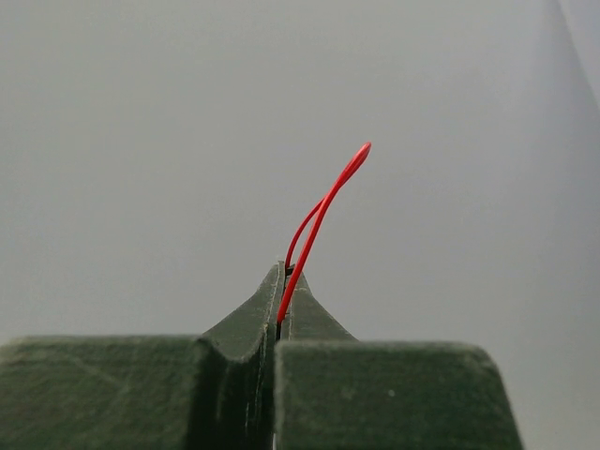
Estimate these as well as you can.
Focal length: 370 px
Q: Depth check: is the surface at column 176, row 232 in front of the surface at column 504, row 337 from the camera's point of view?
A: Yes.
Q: depth from camera for the surface at column 458, row 143
I need it in centimetres.
A: Depth: 59 centimetres.
Q: Depth estimate for the surface at column 38, row 261, please. I need it in centimetres.
A: Depth: 41 centimetres.
